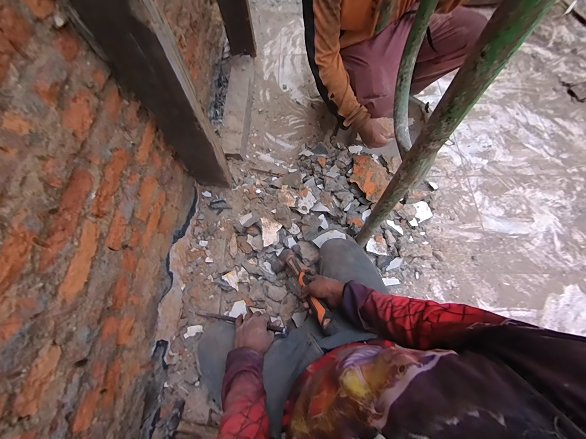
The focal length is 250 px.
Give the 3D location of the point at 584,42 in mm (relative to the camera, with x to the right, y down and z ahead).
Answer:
(1467, -891, 1236)

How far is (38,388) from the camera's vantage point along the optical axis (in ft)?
1.289

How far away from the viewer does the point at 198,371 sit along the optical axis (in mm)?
663

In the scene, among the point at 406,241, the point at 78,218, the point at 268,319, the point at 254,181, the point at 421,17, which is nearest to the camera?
the point at 421,17

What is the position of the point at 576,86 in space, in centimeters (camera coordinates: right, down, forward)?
(129.5, -60.9, 112.5)

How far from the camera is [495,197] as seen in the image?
0.950 m

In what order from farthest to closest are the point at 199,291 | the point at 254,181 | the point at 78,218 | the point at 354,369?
1. the point at 254,181
2. the point at 199,291
3. the point at 78,218
4. the point at 354,369

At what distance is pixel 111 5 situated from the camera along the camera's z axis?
40.3 centimetres

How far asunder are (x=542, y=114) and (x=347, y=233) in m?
1.086

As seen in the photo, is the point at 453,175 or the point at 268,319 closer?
the point at 268,319

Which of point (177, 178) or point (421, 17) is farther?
point (177, 178)

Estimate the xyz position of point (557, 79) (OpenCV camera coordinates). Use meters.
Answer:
(1.248, -0.662, 1.159)

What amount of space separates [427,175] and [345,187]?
14.35 inches

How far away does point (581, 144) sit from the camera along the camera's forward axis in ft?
3.368

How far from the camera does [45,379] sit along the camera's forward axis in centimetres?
40.1

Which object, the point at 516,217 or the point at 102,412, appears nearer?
the point at 102,412

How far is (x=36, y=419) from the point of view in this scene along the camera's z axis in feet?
1.258

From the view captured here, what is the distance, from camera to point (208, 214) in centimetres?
91.0

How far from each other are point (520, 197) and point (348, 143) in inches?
27.15

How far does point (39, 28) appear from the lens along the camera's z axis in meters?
0.389

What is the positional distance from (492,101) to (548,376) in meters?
1.349

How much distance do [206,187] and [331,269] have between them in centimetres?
56.2
